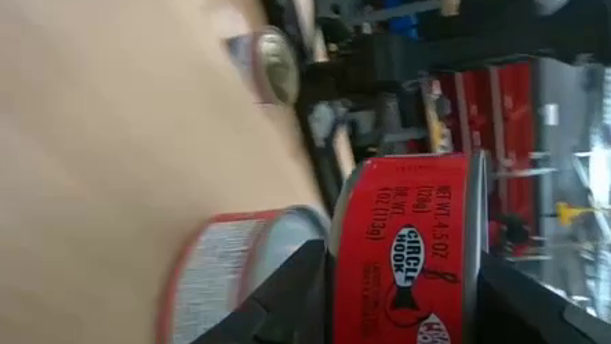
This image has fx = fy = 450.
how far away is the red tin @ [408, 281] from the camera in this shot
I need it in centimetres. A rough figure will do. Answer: roughly 8 cm
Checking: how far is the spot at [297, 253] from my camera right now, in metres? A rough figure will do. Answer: roughly 0.10 m
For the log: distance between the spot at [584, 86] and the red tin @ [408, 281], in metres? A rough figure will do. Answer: roughly 4.40 m
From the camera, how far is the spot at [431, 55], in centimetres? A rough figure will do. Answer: roughly 55 cm
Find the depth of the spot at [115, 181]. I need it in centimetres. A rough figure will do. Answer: roughly 13 cm
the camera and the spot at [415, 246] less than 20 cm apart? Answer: yes
